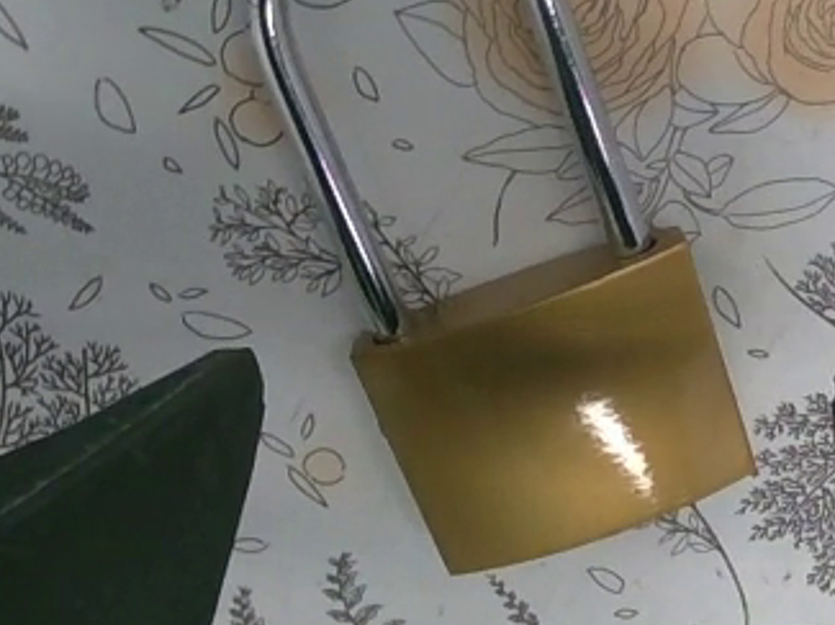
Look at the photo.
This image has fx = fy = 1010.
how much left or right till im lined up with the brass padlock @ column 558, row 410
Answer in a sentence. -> Measured sideways from the fingers, the position of the brass padlock @ column 558, row 410 is 0.2 centimeters right.
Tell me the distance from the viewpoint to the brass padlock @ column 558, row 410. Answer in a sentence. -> The brass padlock @ column 558, row 410 has a depth from the camera of 16.0 centimeters.
